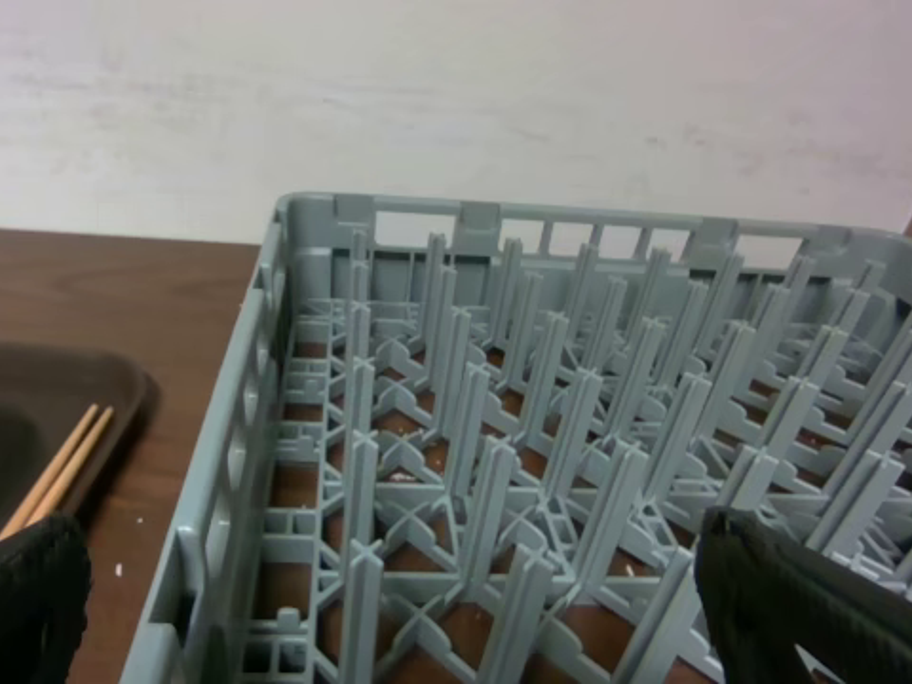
- Which side border of the image, left or right, has more space between it and the tray near <35, 382>?
- right
- If the wrist turned the camera toward the tray near <35, 382>, would it be turning right or left?
- left
